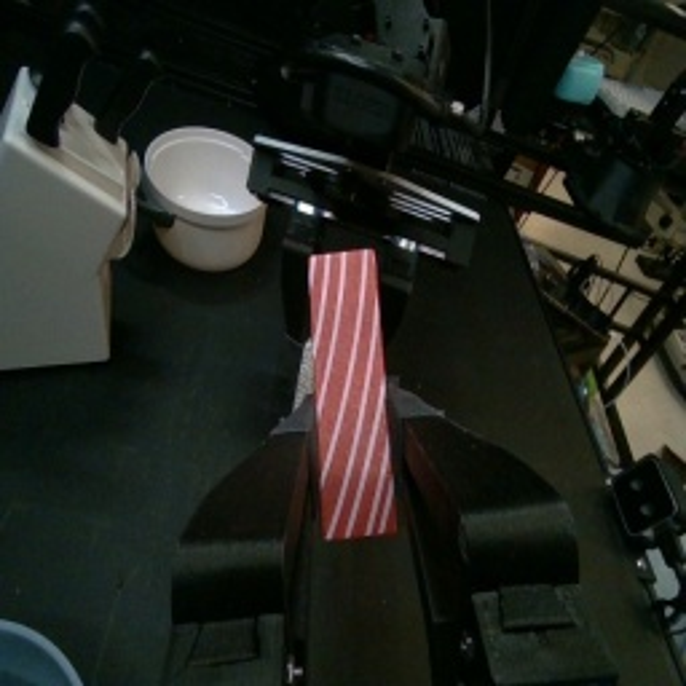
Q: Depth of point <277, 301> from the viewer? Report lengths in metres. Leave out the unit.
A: 0.423
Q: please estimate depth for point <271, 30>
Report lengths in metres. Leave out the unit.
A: 0.707
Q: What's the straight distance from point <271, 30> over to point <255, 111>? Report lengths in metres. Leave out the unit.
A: 0.164
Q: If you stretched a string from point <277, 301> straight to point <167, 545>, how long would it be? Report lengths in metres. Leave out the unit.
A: 0.206
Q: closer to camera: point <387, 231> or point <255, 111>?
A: point <387, 231>
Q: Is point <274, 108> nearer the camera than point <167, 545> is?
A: Nope
